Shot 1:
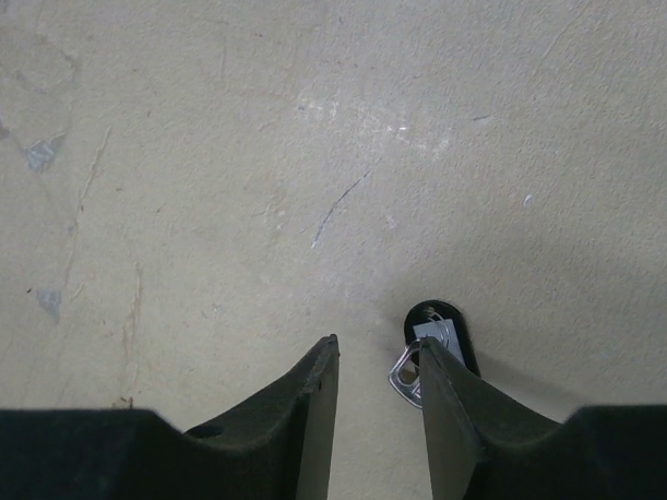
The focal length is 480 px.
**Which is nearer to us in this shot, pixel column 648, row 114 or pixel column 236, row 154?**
pixel column 648, row 114

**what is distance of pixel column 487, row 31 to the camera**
about 0.140 m

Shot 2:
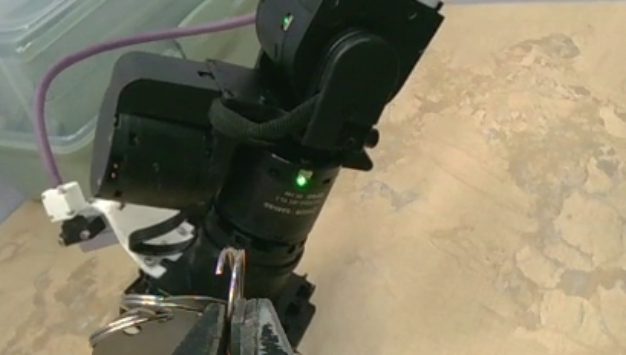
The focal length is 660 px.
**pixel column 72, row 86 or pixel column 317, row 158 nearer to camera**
pixel column 317, row 158

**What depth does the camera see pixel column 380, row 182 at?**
about 0.616 m

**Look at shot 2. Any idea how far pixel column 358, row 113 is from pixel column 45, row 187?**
about 0.519 m

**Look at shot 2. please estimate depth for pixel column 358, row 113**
about 0.292 m

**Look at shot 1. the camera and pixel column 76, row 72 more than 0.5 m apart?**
nope

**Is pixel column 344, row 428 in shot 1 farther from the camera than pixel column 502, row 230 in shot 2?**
nope

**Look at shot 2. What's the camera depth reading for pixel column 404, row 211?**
about 0.577 m

